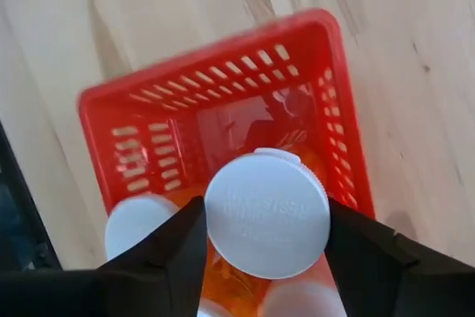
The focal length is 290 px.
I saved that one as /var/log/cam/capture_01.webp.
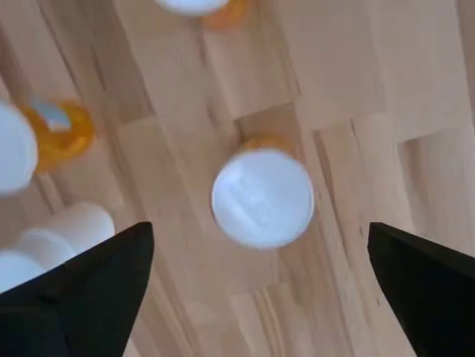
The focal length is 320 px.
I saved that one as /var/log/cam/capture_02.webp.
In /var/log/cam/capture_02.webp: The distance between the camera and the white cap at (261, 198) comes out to 139 millimetres.
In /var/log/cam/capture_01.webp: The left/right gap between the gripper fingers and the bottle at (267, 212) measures 2 millimetres to the left.
